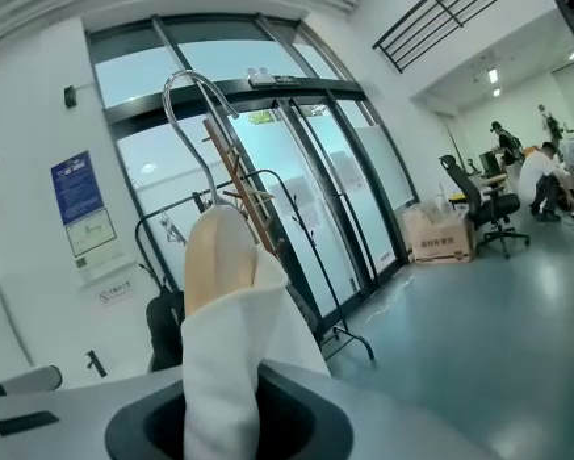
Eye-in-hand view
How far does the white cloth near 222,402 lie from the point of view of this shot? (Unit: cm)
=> 6.3
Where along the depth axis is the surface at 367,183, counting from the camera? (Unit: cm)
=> 253.5
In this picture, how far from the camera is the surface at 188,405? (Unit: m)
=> 0.058
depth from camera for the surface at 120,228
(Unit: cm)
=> 89.5
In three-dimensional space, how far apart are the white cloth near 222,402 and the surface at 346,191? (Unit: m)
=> 2.325
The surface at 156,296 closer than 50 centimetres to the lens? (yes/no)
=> No.
